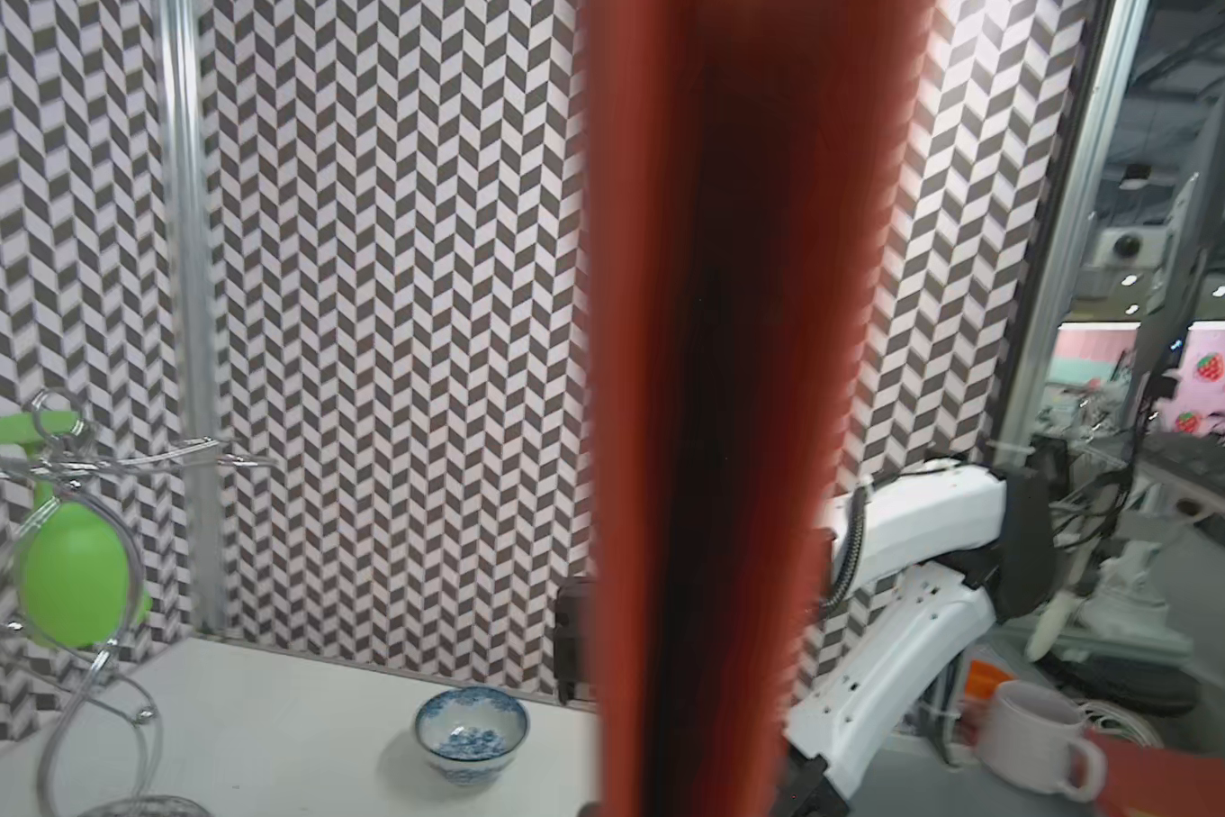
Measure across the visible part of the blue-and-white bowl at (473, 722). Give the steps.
Physical span ~ 11.3 cm
Opposite edges: (433, 767), (506, 694)
Apparent span = sqrt((506 - 433)**2 + (767 - 694)**2) = 103 px
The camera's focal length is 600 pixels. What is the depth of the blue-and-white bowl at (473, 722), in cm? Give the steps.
Depth = focal length * physical span / apparent span = 600 * 11.3 / 103 = 65.8 cm
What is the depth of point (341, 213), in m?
0.744
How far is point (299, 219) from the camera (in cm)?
75.2
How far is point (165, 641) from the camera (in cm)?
80.5
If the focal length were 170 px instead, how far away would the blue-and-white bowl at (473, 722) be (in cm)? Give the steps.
Depth = focal length * physical span / apparent span = 170 * 11.3 / 103 = 18.7 cm
